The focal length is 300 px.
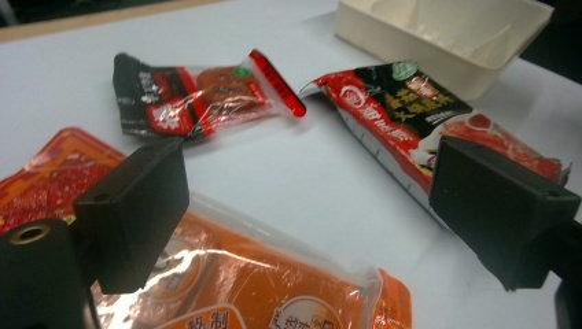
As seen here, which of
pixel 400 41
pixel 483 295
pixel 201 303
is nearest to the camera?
pixel 201 303

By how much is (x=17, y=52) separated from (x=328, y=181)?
12.89 inches

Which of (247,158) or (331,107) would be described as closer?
(247,158)

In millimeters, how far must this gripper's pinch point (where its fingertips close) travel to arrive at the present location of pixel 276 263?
88

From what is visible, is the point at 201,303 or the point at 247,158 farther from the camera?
the point at 247,158

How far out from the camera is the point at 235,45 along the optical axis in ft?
1.198

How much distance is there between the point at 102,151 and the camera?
0.211 m

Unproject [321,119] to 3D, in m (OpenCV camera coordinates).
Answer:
(0.030, -0.044, 0.293)

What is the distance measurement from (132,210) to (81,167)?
0.171 metres

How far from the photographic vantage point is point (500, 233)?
72mm

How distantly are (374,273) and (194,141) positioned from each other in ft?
0.561

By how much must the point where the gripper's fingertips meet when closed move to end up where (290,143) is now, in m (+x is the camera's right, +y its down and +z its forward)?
(-0.005, -0.014, 0.157)

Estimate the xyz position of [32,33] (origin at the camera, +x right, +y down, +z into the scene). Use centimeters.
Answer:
(-28.0, -14.2, 32.1)

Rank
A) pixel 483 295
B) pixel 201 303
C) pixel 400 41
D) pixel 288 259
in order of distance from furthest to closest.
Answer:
1. pixel 400 41
2. pixel 483 295
3. pixel 288 259
4. pixel 201 303

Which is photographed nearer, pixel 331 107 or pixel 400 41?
pixel 331 107

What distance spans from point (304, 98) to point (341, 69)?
0.276ft

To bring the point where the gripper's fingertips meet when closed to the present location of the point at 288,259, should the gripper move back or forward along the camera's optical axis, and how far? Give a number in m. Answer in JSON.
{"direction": "forward", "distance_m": 0.070}

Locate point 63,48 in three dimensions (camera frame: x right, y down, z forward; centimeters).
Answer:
(-23.6, -12.1, 30.7)

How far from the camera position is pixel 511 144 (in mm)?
247

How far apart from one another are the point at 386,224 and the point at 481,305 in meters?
0.077

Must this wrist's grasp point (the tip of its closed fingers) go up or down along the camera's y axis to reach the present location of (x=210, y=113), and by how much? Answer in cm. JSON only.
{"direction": "up", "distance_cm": 4.0}

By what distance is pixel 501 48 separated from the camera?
377 millimetres

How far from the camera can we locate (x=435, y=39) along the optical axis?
44.7 centimetres

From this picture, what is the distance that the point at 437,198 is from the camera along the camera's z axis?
0.304 feet

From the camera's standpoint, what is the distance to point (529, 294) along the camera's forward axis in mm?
205

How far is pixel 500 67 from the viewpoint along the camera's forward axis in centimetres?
30.8

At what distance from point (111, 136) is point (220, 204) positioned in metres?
0.110
